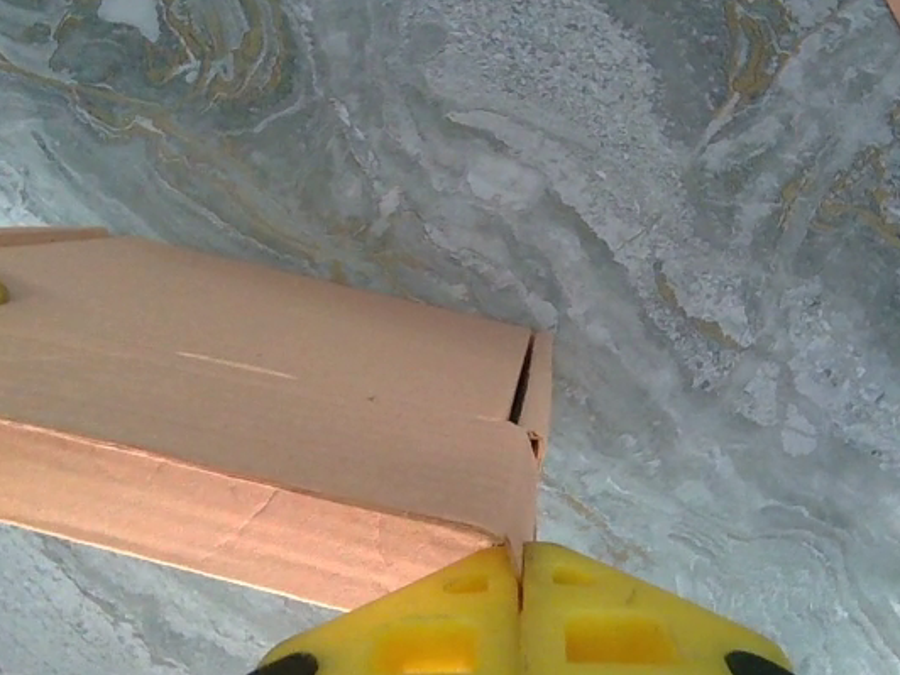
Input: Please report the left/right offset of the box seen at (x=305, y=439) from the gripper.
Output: Left: 1.3 in
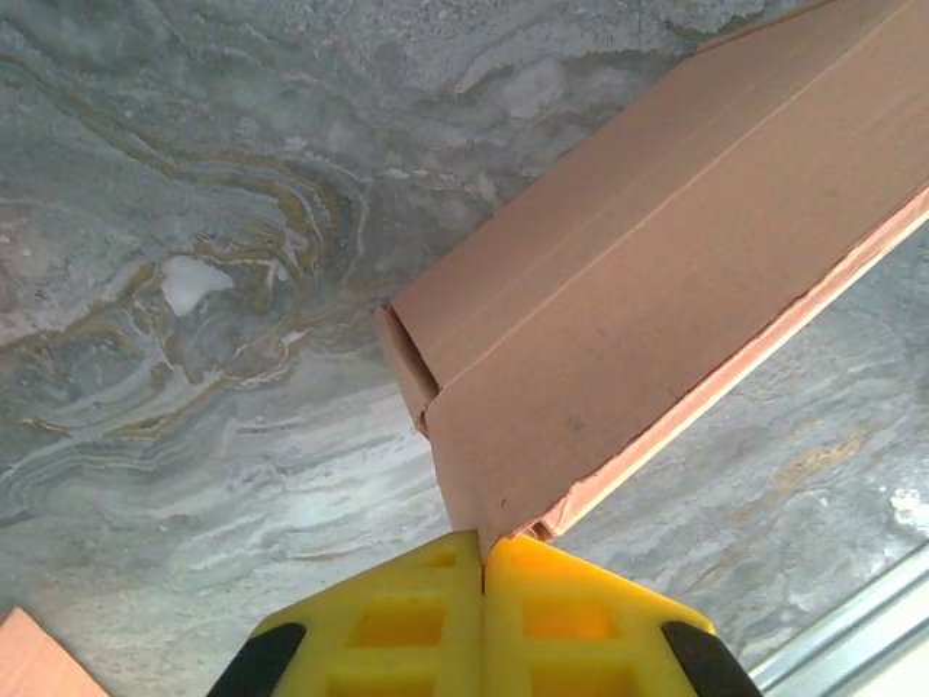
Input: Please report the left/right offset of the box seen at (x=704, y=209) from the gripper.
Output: Right: 1.7 in
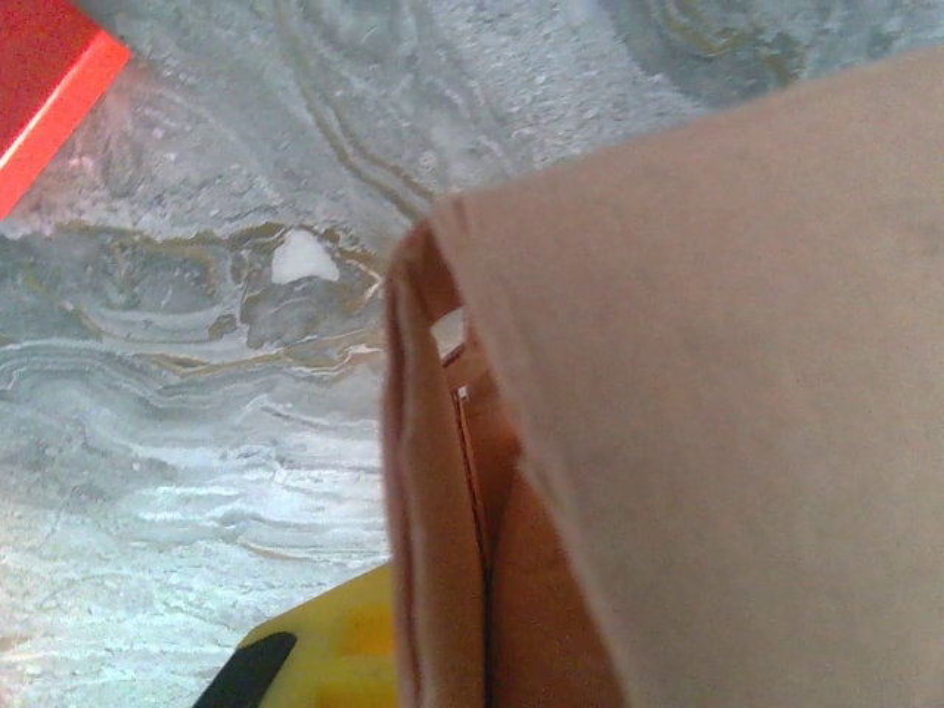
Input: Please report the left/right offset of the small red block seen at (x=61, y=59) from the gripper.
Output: Left: 3.9 in
